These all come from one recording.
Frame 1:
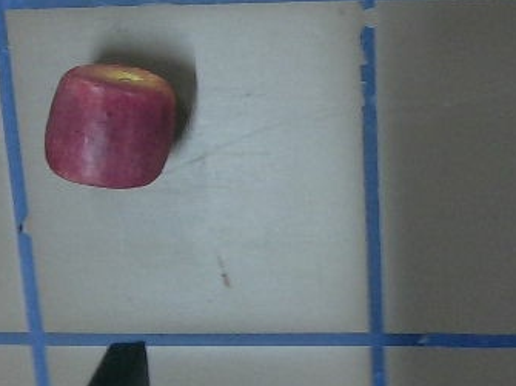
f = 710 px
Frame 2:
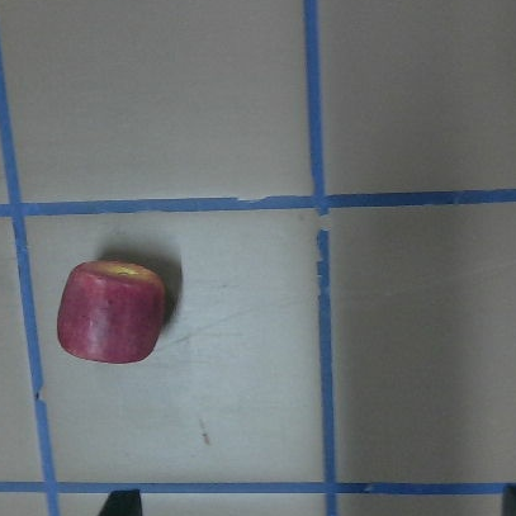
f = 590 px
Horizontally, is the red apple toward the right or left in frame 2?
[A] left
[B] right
A
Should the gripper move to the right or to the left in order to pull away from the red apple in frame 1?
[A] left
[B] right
B
